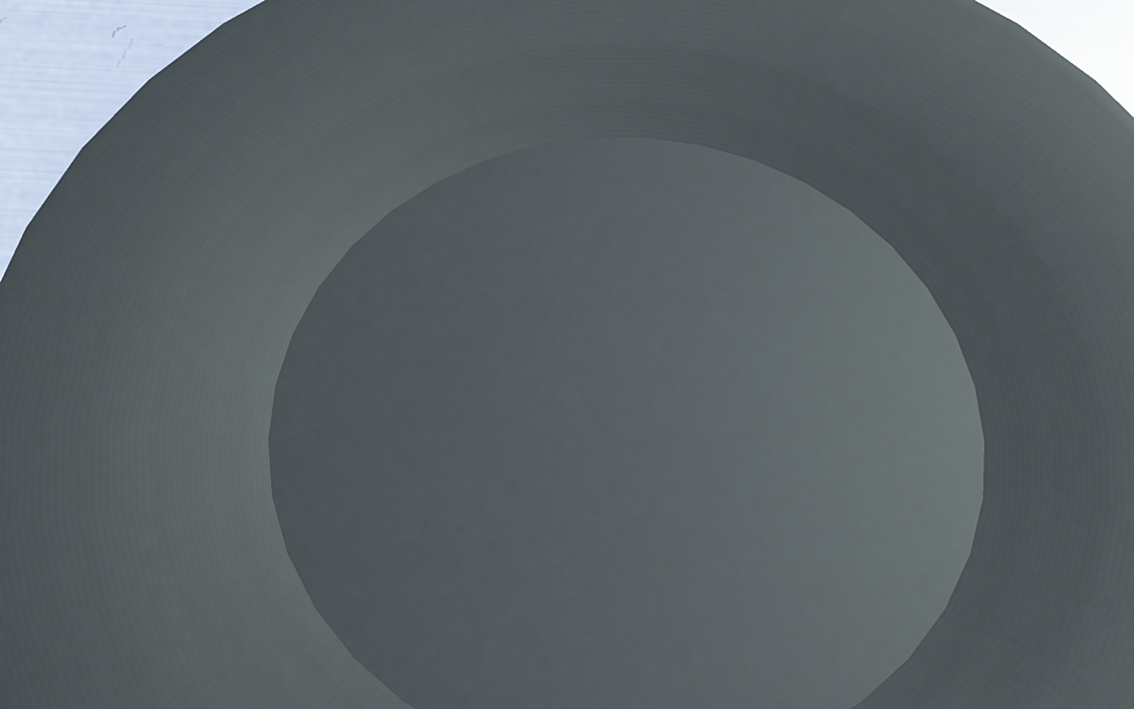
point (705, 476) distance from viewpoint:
0.212 m.
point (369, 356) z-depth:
0.223 m.
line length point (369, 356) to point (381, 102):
0.050 m.
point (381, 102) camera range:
0.243 m.
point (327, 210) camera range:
0.235 m.
